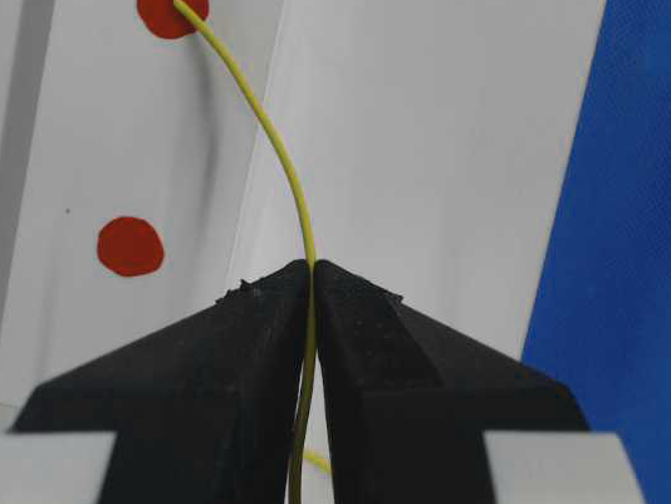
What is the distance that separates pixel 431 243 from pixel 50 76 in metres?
0.111

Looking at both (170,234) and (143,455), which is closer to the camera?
(143,455)

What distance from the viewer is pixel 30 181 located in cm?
19.5

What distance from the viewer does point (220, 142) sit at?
0.198 meters

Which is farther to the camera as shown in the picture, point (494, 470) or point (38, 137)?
point (38, 137)

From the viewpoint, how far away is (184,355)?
0.090 metres

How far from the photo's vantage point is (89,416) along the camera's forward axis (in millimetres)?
73

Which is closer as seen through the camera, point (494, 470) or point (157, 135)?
point (494, 470)

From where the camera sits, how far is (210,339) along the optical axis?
9.7 cm

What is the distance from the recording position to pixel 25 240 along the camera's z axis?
0.197 meters

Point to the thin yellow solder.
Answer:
(293, 180)

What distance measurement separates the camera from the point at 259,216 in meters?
0.221

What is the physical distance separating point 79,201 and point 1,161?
27 mm

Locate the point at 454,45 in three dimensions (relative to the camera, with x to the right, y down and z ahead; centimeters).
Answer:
(3.2, -5.6, 21.9)

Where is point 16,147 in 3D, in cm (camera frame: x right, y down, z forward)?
(-8.3, -2.7, 20.4)

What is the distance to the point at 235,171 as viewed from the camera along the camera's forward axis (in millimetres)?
200

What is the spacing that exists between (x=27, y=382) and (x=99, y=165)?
59 millimetres
